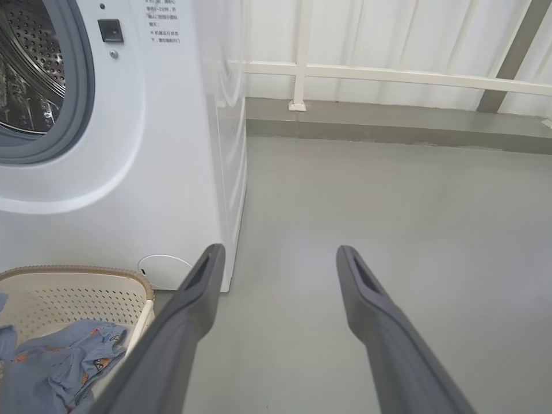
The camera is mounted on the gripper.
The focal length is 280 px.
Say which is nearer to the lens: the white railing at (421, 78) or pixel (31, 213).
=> pixel (31, 213)
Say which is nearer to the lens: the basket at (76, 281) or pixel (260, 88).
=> the basket at (76, 281)
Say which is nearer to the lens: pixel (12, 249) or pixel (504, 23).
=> pixel (12, 249)
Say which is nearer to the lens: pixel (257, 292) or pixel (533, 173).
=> pixel (257, 292)
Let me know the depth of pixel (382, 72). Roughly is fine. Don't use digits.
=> one hundred one centimetres
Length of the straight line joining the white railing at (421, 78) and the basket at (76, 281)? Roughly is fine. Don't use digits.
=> one hundred seventeen centimetres
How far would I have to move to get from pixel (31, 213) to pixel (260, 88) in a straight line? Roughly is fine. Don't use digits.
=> ninety-one centimetres
